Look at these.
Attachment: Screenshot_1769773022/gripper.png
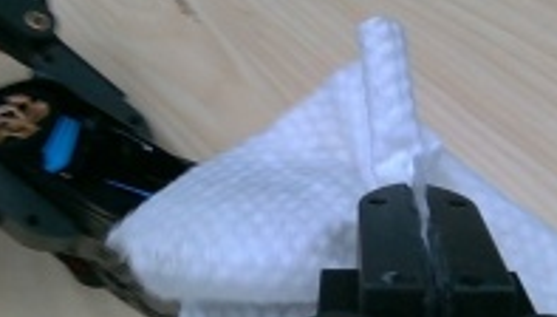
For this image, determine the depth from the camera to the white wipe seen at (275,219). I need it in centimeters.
10.6 cm.
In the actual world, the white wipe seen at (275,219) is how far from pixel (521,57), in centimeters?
19.5 cm.
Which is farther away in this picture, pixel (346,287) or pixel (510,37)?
Pixel (510,37).
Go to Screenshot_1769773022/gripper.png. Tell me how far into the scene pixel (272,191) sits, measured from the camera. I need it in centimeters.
11.4 cm.
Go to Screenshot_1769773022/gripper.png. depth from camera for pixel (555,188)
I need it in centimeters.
20.6 cm.
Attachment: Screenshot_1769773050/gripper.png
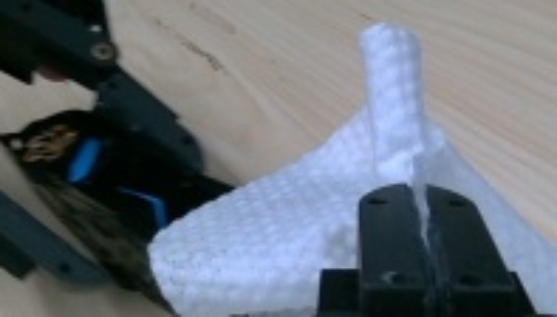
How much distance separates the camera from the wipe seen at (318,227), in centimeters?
11.0 cm.
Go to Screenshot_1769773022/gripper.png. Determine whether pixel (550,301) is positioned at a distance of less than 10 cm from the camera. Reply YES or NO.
NO.
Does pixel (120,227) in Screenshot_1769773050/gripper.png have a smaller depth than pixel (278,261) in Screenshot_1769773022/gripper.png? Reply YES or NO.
NO.
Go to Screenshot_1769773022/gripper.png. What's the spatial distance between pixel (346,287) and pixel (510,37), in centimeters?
22.2 cm.
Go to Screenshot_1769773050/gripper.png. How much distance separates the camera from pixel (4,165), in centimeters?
31.7 cm.
